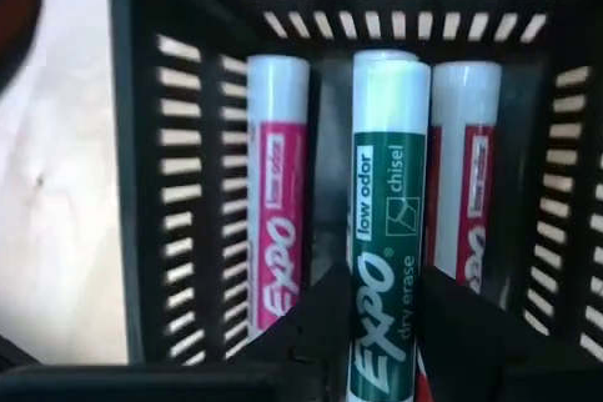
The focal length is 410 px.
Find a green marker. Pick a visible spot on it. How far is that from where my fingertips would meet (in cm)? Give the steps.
Where the fingertips would meet: pixel (385, 285), depth ≈ 11.0 cm
Green marker: pixel (391, 80), depth ≈ 8.9 cm
Ahead = object depth - fingertip depth = 8.9 - 11.0 = -2.1 cm
Right of the fingertips ≈ -0.1 cm
Down from the fingertips ≈ -4.9 cm
Straight-line distance = sqrt(ahead^2 + right^2 + down^2) = sqrt((-2.1)^2 + (-0.1)^2 + (-4.9)^2) = 5.3 cm
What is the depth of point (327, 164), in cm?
13.1
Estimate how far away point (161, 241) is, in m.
0.10
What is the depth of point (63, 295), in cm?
16.2
